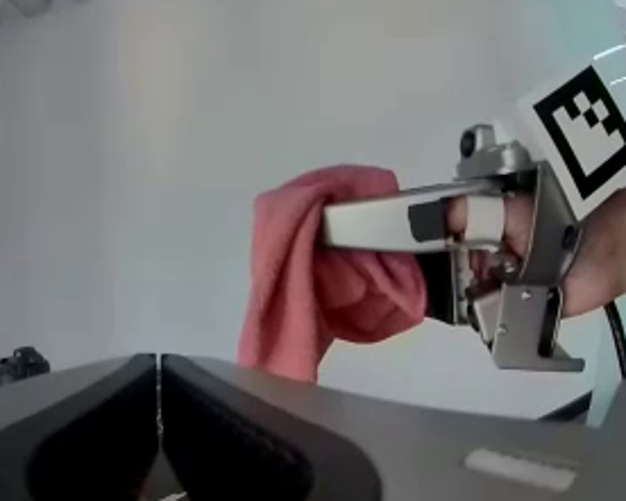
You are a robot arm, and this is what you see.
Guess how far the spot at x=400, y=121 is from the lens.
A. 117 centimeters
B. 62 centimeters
A
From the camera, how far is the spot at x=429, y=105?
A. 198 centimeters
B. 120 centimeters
B
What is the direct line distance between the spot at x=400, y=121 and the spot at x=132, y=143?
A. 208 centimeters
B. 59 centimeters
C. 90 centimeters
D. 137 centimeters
C
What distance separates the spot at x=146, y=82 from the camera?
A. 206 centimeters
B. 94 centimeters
B
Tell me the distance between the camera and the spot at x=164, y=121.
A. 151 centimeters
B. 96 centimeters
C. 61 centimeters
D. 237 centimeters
B
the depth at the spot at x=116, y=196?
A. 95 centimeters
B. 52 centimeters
A
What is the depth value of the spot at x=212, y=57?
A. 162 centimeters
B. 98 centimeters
B
